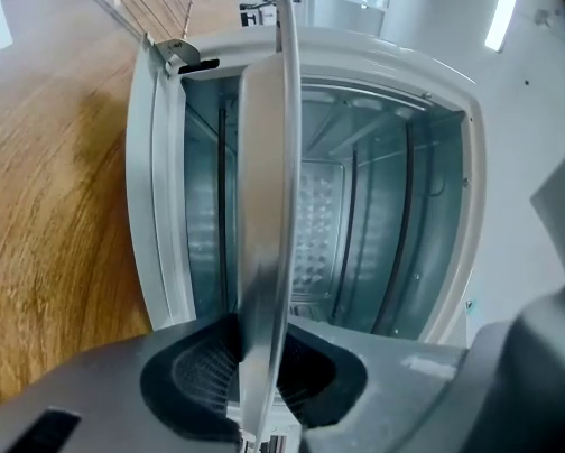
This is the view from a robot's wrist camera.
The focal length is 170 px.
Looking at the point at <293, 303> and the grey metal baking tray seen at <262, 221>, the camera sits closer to the grey metal baking tray seen at <262, 221>.
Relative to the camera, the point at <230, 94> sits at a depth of 10.3 cm.
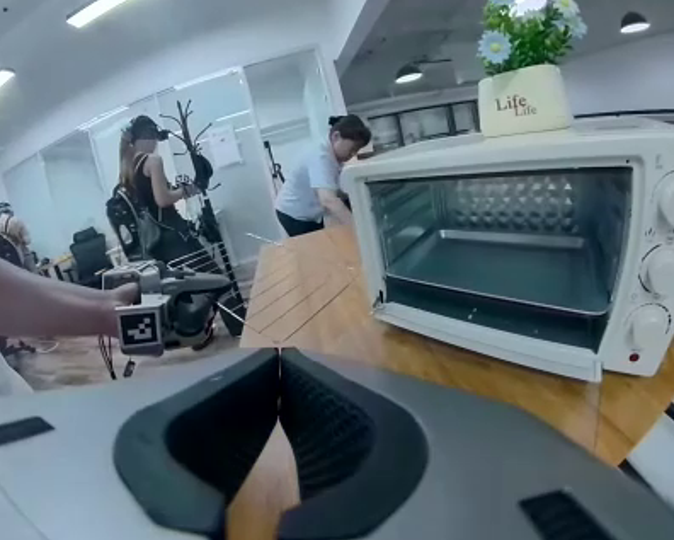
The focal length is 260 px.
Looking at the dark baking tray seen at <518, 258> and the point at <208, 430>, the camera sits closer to the point at <208, 430>.
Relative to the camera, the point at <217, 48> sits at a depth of 204.5 cm.
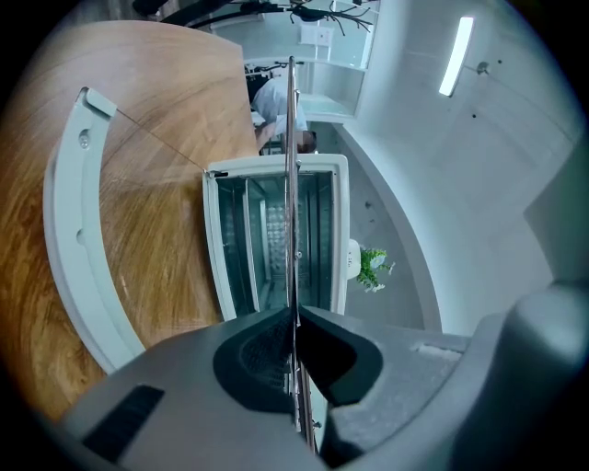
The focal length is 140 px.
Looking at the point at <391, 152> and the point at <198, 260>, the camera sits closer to the point at <198, 260>.
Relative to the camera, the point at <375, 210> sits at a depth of 309.3 cm.
